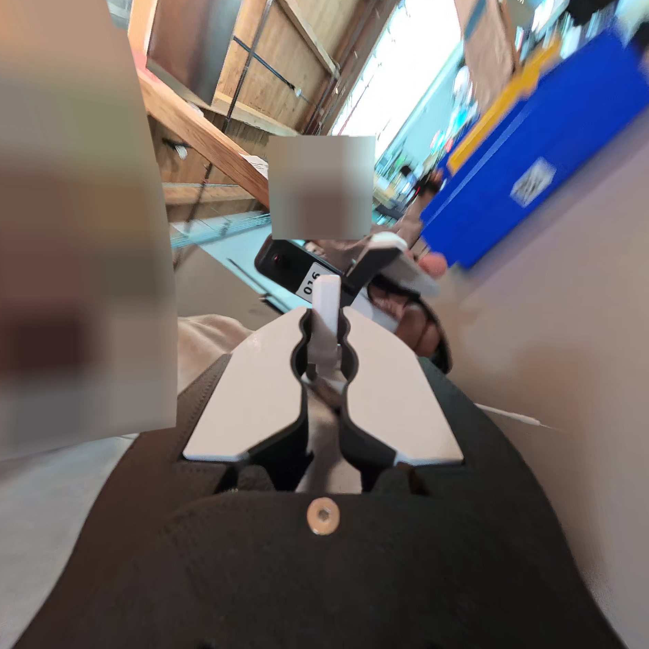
Query: Q: distance between the point at (325, 584) and the blue bin at (530, 156)? Measure in cm.
Result: 49.1
Query: The point at (465, 313) from the point at (228, 549), distance? Measure in cm.
Result: 38.4
Query: Measure how much further back the blue bin at (530, 156) is relative to the point at (325, 584). Measure in cm.
Result: 31.8
Query: the depth at the point at (121, 470)? Measure in cm.
Result: 6.1
Query: Which would the camera see as farther away: the point at (95, 474) or the point at (358, 449)?
Result: point at (95, 474)
Query: distance camera the point at (449, 105)
Measure in cm.
Result: 491.3
Query: Compute the depth of the point at (465, 313) in camera coordinates. Measure in cm.
Result: 36.7
